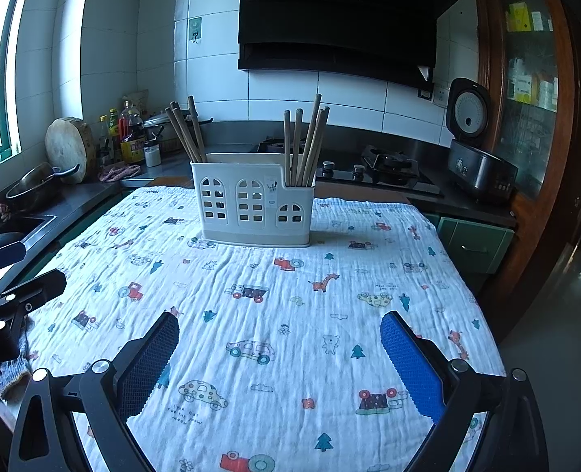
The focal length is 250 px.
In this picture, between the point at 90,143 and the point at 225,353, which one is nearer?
the point at 225,353

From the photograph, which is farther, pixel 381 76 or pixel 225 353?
pixel 381 76

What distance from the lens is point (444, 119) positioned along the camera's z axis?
100.3 centimetres

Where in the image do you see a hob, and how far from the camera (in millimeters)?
(384, 169), 889 millimeters

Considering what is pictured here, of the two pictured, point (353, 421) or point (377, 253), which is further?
point (377, 253)

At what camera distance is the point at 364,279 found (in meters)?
0.35

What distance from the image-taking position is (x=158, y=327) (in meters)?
0.08

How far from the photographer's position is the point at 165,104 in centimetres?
108.8

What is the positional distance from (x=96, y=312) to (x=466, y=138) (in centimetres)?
137.6

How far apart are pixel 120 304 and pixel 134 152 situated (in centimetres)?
83.1

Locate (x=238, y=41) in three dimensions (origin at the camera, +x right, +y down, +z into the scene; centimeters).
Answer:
(-21.2, -86.0, 83.8)

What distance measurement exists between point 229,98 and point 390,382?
125.7 centimetres

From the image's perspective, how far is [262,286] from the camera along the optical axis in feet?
1.10

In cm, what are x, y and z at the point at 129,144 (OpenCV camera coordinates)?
(-66.0, -38.5, 83.0)

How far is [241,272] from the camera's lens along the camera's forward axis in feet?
1.17

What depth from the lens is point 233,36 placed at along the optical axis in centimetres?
89.1

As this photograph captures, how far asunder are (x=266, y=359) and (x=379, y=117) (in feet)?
3.85

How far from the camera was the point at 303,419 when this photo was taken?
18.5 centimetres
